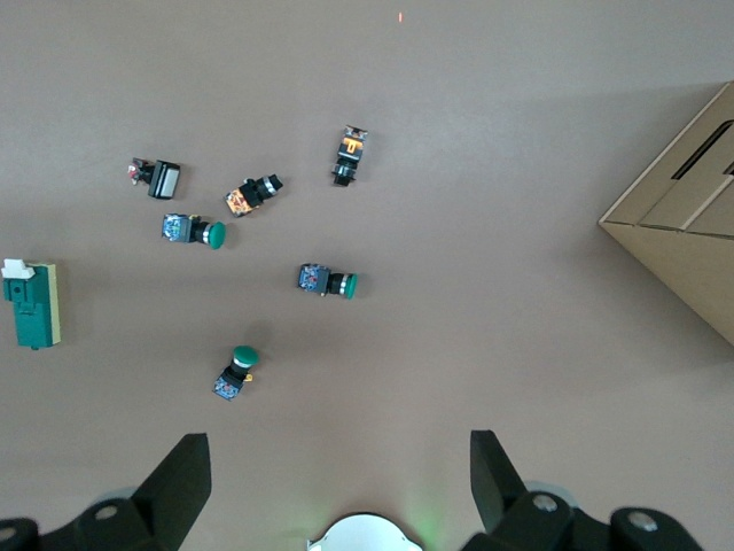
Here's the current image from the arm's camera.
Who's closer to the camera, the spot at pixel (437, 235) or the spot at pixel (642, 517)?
the spot at pixel (642, 517)
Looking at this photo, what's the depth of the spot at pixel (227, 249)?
638 millimetres
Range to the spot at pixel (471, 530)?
718 millimetres
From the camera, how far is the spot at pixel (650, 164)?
601 millimetres
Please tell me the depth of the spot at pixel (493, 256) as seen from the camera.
632 millimetres
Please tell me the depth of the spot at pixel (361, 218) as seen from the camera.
626 millimetres
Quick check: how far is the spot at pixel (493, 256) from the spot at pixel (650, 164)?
244 millimetres
